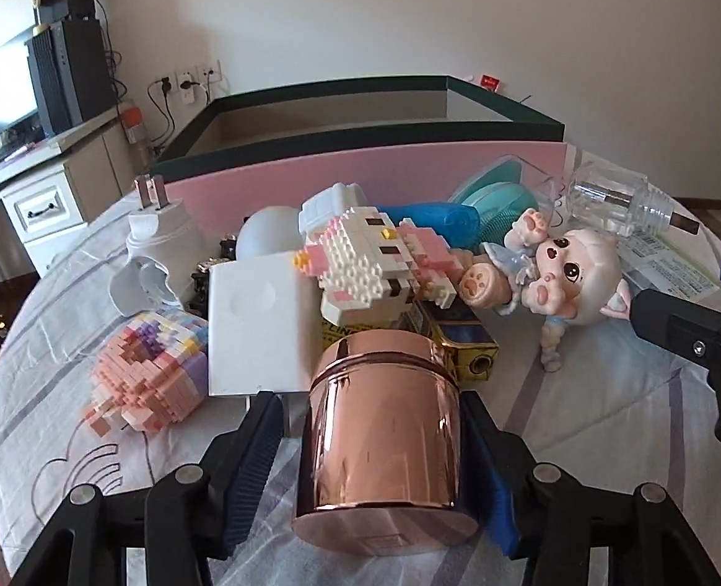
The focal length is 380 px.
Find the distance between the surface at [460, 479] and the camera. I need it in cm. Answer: 8.1 cm
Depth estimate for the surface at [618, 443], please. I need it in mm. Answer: 110 mm
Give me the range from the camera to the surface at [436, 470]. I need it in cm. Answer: 7.8 cm
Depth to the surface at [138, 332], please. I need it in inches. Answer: 5.5 in
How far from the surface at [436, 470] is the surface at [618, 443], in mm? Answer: 87 mm
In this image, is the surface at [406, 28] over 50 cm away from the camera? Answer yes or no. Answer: yes
